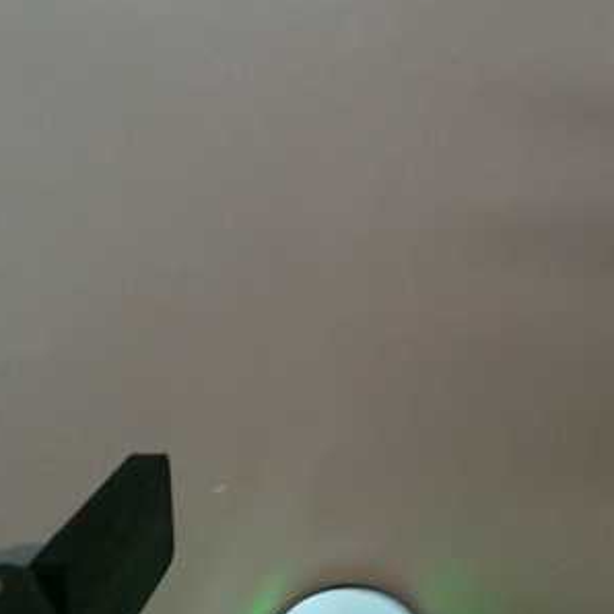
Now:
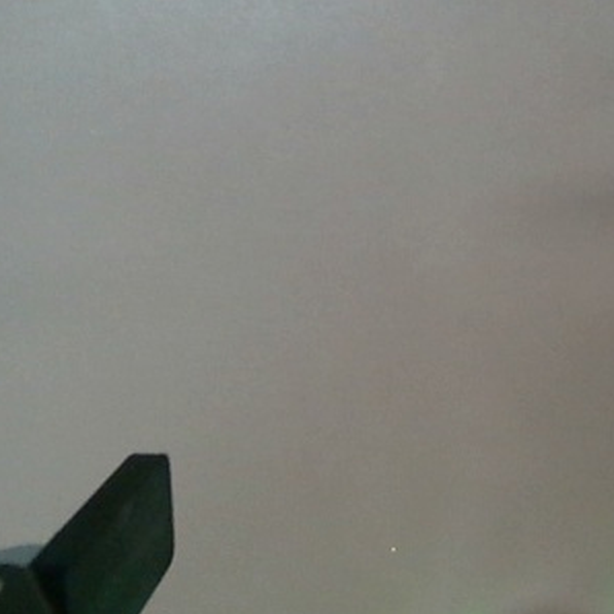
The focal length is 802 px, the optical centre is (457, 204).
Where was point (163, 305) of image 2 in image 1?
[28, 204]
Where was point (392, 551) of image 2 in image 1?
[218, 490]
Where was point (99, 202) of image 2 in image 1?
out of view
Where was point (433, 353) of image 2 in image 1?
[298, 302]
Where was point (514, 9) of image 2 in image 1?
out of view
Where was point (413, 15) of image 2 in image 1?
out of view
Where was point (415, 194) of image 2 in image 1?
[312, 144]
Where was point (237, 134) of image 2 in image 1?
[143, 46]
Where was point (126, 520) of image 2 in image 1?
on the gripper
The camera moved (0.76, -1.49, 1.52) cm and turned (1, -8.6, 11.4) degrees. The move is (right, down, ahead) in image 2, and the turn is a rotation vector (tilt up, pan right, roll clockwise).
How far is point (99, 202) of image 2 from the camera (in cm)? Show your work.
Match in image 1: out of view, so can't triangulate
Depth ≈ 65.5 cm
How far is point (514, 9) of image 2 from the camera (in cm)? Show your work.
Match in image 1: out of view, so can't triangulate
Depth ≈ 60.4 cm
